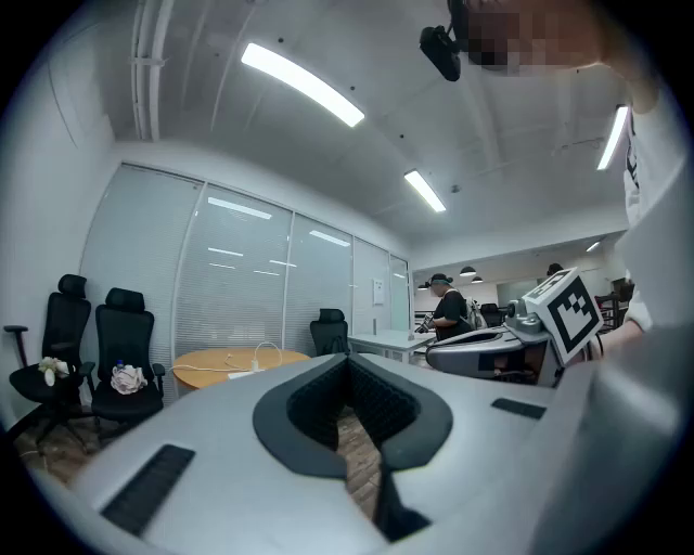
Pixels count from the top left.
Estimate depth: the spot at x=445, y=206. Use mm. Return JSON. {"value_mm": 2487}
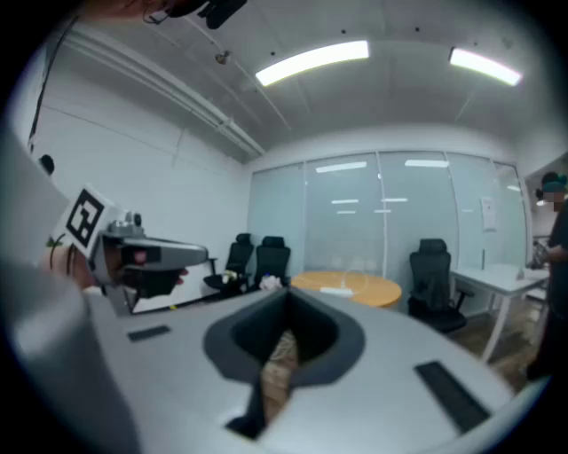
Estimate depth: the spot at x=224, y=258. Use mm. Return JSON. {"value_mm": 2117}
